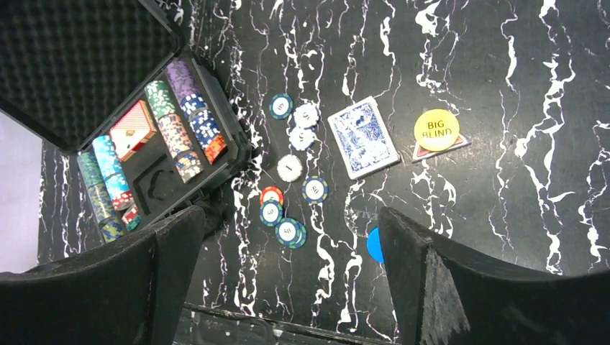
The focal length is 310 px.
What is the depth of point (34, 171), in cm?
75.1
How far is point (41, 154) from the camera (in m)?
0.741
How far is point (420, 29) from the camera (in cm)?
39.6
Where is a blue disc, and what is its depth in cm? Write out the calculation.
Position in the image: (371, 246)
Opposite edges: (371, 231), (376, 260)
Size in the image = sqrt((376 - 371)^2 + (260 - 231)^2) = 29 px
Real size ≈ 3.7 cm
Depth = focal length * real size / size in the image = 310 * 3.7 / 29 = 39.6 cm
